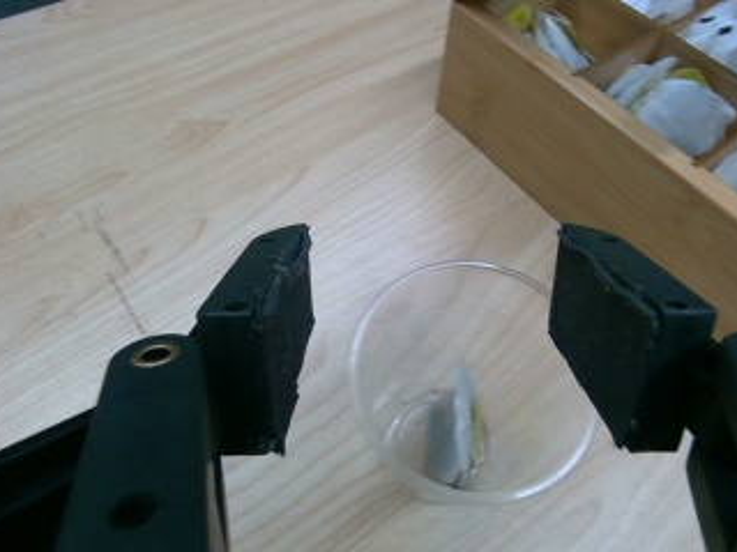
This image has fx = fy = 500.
From where the camera stands, is the spot at pixel (602,208) or the spot at pixel (388,173) closer? Return JSON.
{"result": "spot at pixel (602,208)"}
From where the camera stands, is the spot at pixel (291,242) or the spot at pixel (54,178) closer? Return JSON.
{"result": "spot at pixel (291,242)"}
From where the camera stands, is the spot at pixel (622,309) or the spot at pixel (659,60) closer? Return JSON.
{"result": "spot at pixel (622,309)"}
Report the point-to-point distance between the spot at pixel (659,60) and the spot at pixel (622,309). [inches] Return JSON.
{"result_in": 9.3}
In this picture, how far from the camera is the spot at pixel (58,146)? [inches] Return JSON.
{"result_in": 12.1}
